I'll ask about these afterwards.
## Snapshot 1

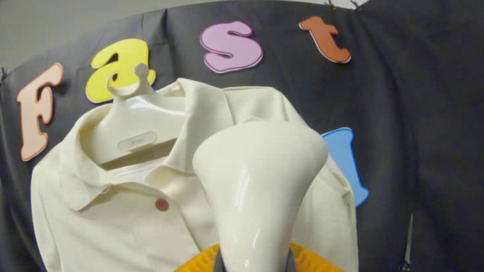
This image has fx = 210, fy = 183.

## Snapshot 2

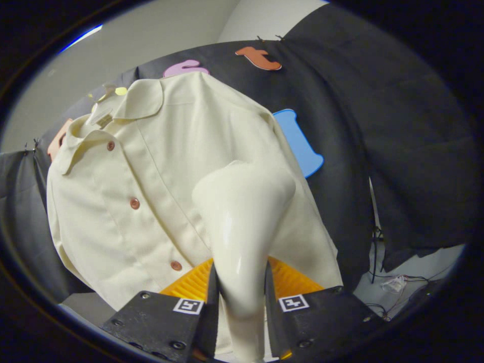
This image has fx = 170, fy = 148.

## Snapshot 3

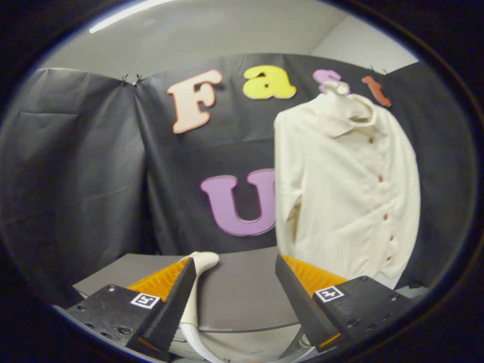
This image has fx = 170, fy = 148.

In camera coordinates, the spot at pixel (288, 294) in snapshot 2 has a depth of 72 mm.
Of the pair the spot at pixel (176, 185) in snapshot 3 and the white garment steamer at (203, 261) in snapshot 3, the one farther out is the spot at pixel (176, 185) in snapshot 3.
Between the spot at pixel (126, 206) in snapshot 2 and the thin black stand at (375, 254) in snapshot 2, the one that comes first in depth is the spot at pixel (126, 206) in snapshot 2.
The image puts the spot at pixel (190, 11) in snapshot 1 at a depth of 566 mm.
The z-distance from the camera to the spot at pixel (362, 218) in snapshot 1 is 488 mm.
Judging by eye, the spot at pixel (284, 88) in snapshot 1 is 545 mm from the camera.
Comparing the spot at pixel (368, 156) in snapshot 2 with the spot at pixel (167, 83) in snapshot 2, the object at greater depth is the spot at pixel (368, 156) in snapshot 2.
